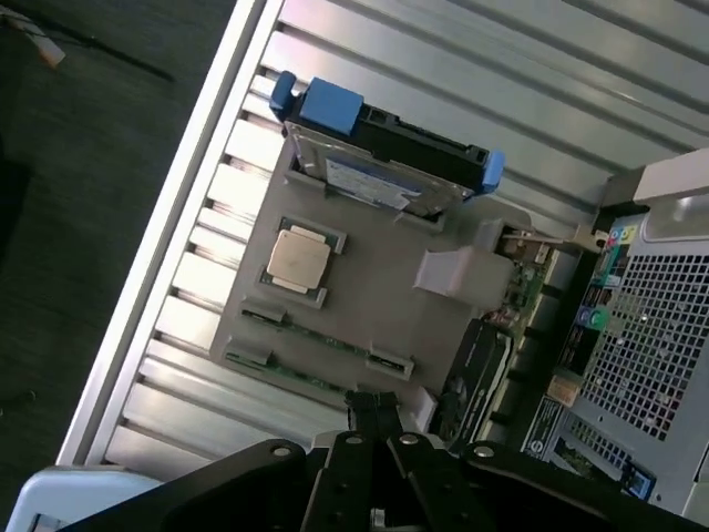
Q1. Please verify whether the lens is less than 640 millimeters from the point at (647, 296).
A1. yes

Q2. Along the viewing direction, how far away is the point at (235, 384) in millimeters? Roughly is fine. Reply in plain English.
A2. From where the picture was taken, the point at (235, 384) is about 371 millimeters away.

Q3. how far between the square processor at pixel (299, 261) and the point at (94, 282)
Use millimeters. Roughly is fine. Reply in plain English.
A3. Measured point to point, the square processor at pixel (299, 261) and the point at (94, 282) are 1084 millimeters apart.

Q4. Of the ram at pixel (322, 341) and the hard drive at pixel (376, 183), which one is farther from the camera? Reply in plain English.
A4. From the camera's viewpoint, the farther of the hard drive at pixel (376, 183) and the ram at pixel (322, 341) is the ram.

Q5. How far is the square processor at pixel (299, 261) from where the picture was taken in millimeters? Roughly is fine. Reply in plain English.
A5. The distance from the camera to the square processor at pixel (299, 261) comes out to 347 millimeters.

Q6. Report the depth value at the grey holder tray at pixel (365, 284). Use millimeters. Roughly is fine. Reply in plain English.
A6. The grey holder tray at pixel (365, 284) appears at a camera distance of 363 millimeters.

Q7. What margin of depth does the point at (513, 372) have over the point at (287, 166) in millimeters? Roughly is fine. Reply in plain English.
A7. The additional distance from the camera to the point at (513, 372), beyond the point at (287, 166), is 58 millimeters.

